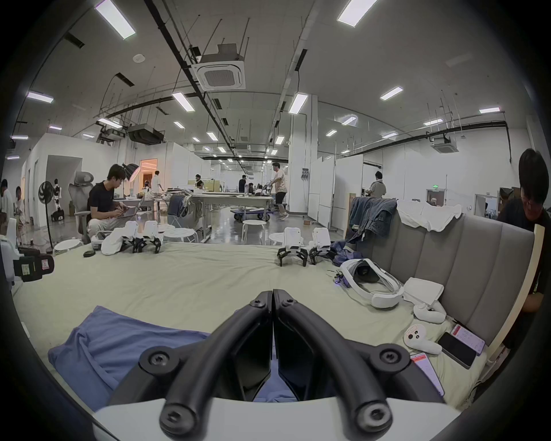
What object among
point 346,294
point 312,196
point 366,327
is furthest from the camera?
point 312,196

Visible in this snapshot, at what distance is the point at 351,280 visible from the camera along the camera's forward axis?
1.770ft

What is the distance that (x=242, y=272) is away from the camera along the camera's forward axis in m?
0.699

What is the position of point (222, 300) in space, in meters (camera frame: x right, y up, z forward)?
(-0.178, -0.264, 0.484)

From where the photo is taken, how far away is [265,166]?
708.3 centimetres

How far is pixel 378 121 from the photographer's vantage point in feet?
19.940

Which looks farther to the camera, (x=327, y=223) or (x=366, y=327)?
(x=327, y=223)

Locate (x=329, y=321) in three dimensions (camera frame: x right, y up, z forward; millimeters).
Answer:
(159, -297, 405)

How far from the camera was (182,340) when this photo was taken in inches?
11.23

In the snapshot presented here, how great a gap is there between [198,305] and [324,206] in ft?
13.312

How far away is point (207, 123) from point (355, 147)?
736.4 centimetres

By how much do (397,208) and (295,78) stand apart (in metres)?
5.929

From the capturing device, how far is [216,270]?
692 millimetres

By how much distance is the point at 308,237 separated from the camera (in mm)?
3188

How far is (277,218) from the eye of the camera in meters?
5.486

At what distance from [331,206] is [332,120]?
491.6cm

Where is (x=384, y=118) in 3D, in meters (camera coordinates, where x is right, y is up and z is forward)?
(5.173, 4.867, 5.605)

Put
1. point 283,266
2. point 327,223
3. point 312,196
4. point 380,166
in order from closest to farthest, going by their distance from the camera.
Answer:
point 283,266, point 327,223, point 312,196, point 380,166

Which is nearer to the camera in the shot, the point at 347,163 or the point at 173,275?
the point at 173,275

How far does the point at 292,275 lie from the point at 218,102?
7.621 meters

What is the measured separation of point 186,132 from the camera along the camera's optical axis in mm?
6359

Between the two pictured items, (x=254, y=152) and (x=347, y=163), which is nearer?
(x=347, y=163)

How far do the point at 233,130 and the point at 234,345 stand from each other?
8.676 metres
